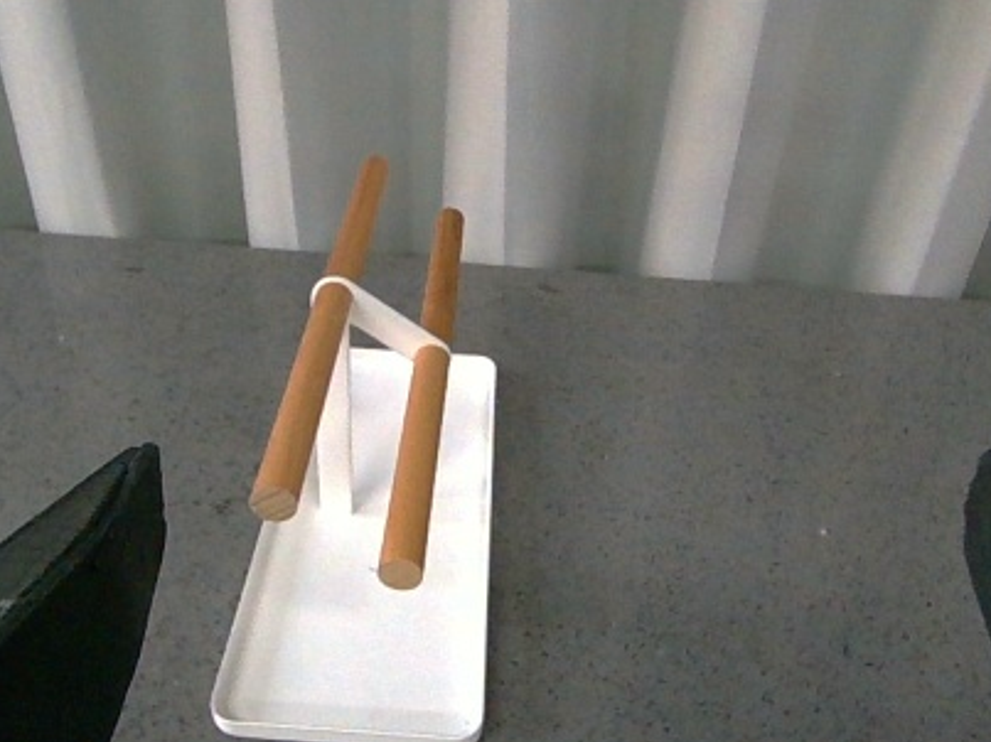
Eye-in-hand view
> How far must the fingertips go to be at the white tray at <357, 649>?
33.6 centimeters
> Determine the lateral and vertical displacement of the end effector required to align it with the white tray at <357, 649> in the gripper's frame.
left 5.3 centimeters / down 26.6 centimeters
